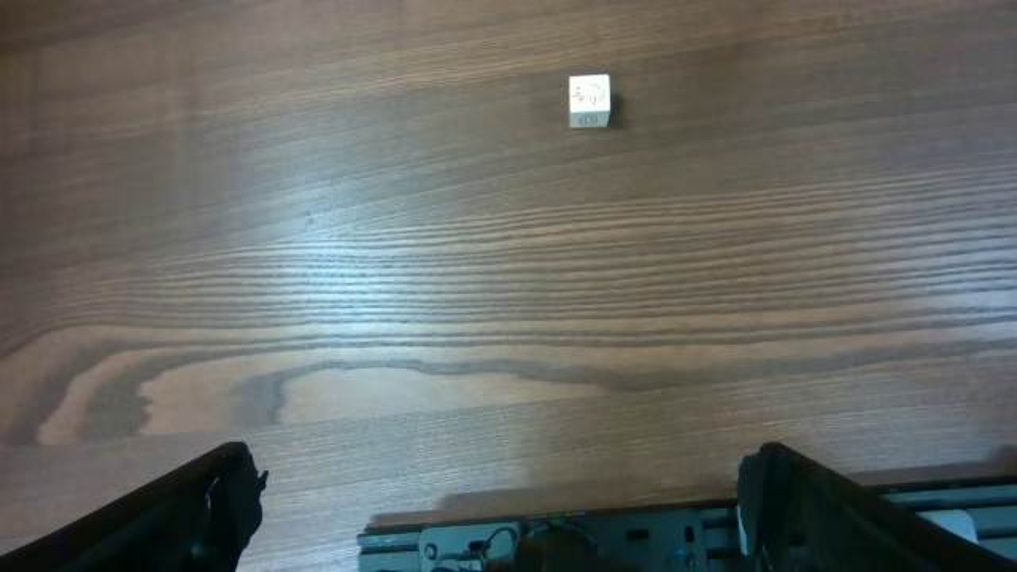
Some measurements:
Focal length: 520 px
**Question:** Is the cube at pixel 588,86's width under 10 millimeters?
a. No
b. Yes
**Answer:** a. No

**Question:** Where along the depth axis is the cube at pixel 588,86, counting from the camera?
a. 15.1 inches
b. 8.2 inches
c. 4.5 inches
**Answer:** a. 15.1 inches

